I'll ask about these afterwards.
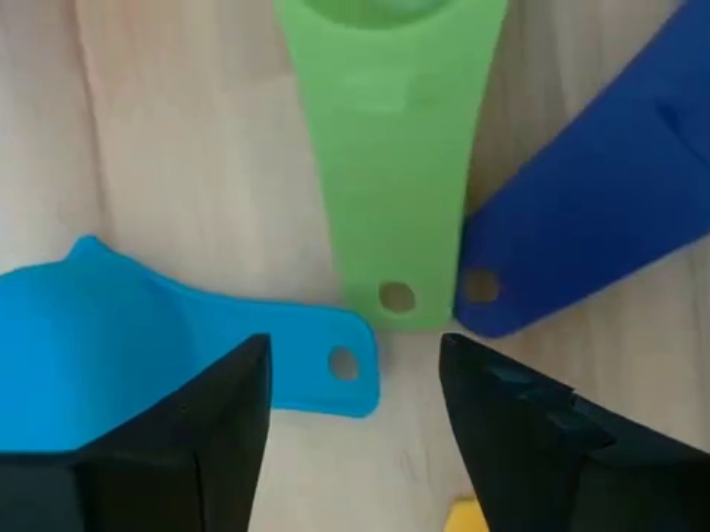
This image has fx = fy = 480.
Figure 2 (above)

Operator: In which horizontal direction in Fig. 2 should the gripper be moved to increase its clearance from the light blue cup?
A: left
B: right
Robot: B
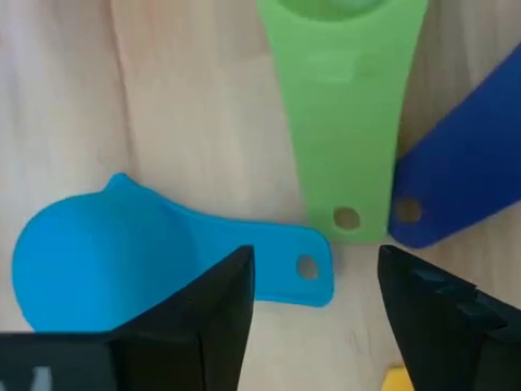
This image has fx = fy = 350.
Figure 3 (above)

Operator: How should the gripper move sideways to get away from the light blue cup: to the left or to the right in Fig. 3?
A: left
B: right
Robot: B
